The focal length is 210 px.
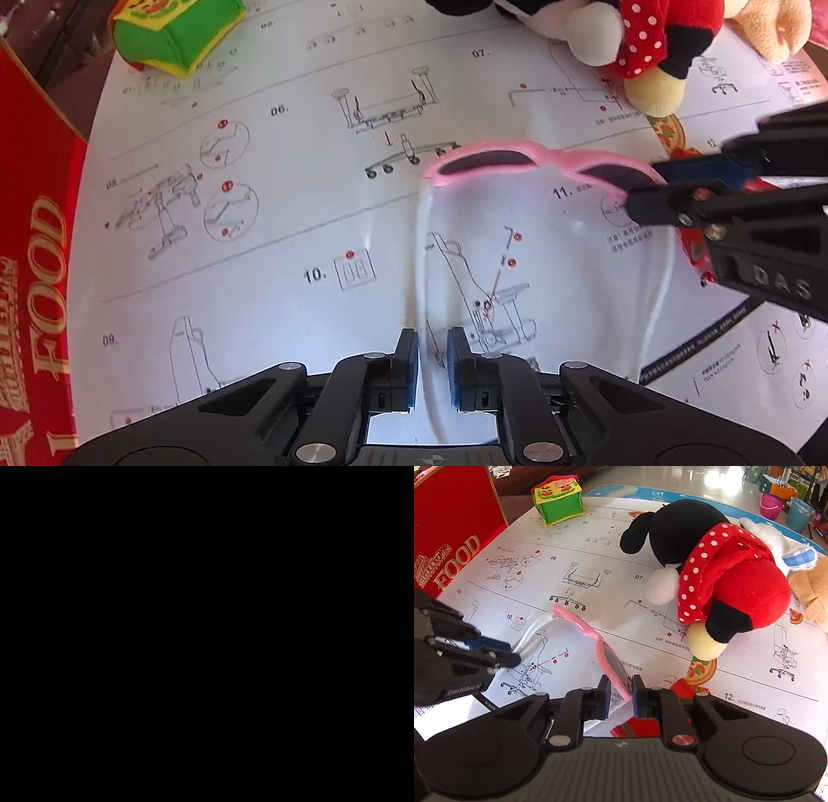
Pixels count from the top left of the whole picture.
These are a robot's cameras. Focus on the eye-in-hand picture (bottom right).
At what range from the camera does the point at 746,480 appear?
1.65 metres

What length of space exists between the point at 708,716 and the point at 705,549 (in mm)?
128

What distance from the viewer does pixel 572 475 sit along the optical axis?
0.32 meters

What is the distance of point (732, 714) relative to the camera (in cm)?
7.1

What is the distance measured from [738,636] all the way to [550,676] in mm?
205

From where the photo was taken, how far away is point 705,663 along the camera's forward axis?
19.8 cm

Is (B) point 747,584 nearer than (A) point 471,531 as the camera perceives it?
Yes

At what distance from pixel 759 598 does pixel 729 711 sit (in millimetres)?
101

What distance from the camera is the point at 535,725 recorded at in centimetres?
6.8

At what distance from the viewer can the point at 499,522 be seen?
0.33 meters

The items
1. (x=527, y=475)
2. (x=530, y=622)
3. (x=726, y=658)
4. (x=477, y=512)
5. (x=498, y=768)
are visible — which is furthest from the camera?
(x=527, y=475)

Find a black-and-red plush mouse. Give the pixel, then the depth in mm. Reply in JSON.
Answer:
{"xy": [714, 565], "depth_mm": 141}

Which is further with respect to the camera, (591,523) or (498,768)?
(591,523)

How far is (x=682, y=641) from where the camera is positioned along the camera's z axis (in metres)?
0.21

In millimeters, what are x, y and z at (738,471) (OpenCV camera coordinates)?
(1589, -2207, 1859)

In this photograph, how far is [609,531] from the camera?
0.31 m

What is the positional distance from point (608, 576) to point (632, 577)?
0.101 ft

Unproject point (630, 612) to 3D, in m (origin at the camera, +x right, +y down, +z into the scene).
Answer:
(0.010, -0.024, 0.233)

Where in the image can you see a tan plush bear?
[818, 587]
